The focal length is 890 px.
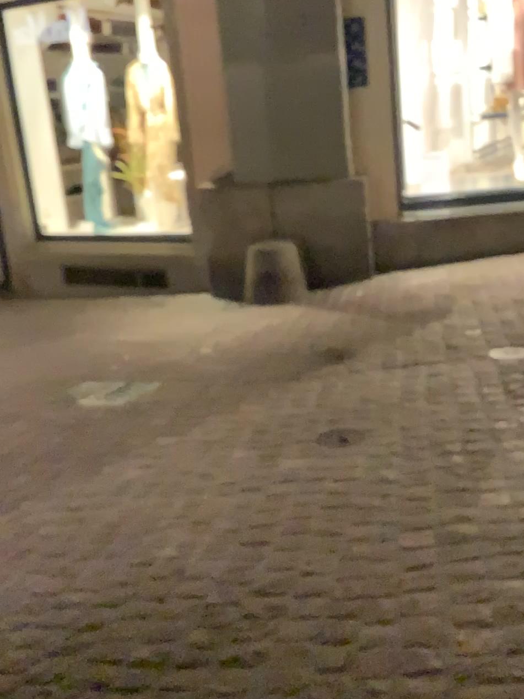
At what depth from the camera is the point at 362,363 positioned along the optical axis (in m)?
4.34

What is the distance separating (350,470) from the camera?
3.13 m

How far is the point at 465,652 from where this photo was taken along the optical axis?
6.59 ft

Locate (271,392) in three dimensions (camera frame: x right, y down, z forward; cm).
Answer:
(5, 20, 414)

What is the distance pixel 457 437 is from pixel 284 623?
49.3 inches

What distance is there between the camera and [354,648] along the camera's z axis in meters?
2.10

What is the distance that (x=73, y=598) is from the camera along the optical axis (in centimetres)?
254

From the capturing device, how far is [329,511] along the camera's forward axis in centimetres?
284

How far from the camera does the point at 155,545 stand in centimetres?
280

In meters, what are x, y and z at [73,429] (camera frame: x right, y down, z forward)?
(-0.85, 0.36, 4.07)

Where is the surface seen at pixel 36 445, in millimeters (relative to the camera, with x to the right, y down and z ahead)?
(-972, 415, 3918)

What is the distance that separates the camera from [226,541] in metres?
2.76

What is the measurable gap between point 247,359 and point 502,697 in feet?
9.99

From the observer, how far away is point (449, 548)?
248 centimetres
